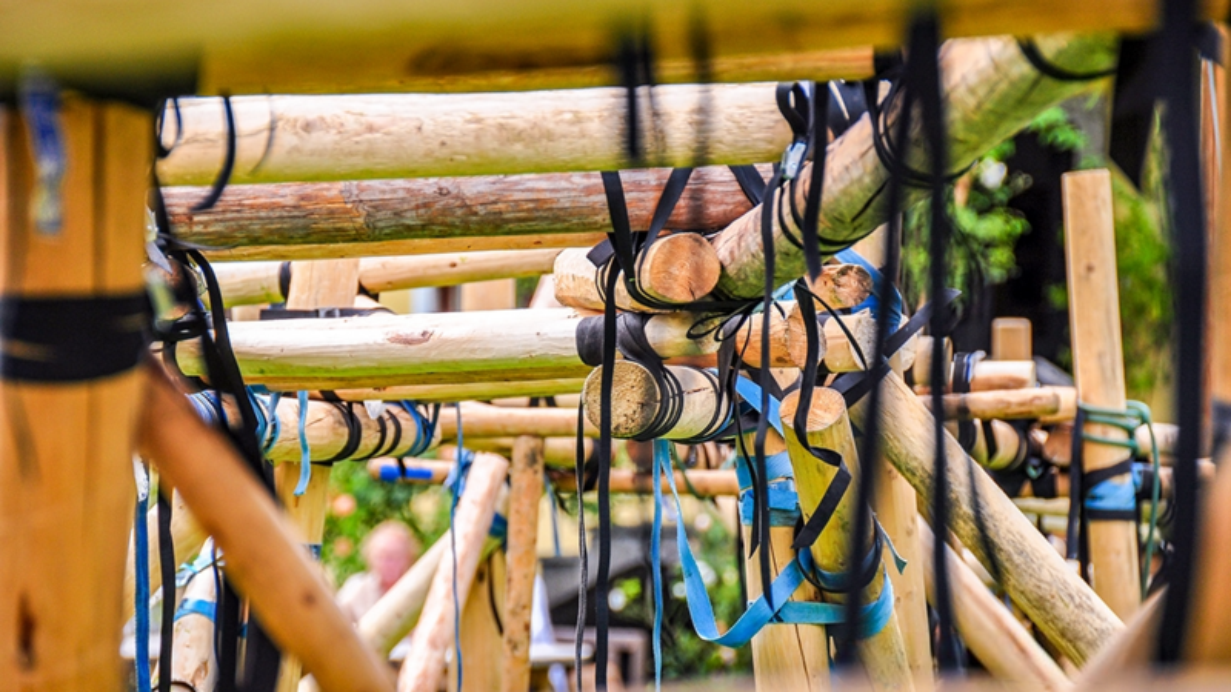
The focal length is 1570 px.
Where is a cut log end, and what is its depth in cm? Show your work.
Pixel: (680, 268)
Edges: (639, 276), (720, 262)
Size in the image = sqrt((720 - 639)^2 + (276 - 262)^2) = 82 px
Real size: about 10.8 cm
Distance = focal length * real size / size in the image = 1570 * 10.8 / 82 = 206.8 cm
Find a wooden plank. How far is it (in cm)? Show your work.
Pixel: (1099, 369)
Edges: (1084, 173), (1124, 618)
Size in the image = sqrt((1124 - 1084)^2 + (618 - 173)^2) = 447 px
Real size: about 90.0 cm
Distance = focal length * real size / size in the image = 1570 * 90.0 / 447 = 316.1 cm
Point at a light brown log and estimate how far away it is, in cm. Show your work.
Pixel: (468, 133)
Edges: (159, 165), (782, 123)
Size in the image = sqrt((782 - 159)^2 + (165 - 123)^2) = 624 px
Real size: about 69.3 cm
Distance = focal length * real size / size in the image = 1570 * 69.3 / 624 = 174.4 cm
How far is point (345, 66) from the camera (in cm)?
145.7
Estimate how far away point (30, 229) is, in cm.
145.6
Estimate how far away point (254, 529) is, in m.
1.495
